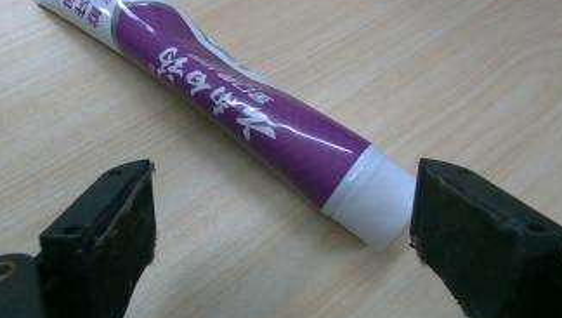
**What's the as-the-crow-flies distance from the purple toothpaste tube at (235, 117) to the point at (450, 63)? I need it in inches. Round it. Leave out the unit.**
5

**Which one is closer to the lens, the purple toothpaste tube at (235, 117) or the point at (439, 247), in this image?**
point at (439, 247)

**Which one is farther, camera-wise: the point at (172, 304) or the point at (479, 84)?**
point at (479, 84)

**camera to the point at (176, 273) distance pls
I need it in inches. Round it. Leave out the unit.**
5

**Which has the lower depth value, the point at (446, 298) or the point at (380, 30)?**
point at (446, 298)

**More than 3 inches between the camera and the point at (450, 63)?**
yep

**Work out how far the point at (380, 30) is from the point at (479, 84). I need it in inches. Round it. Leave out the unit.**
2

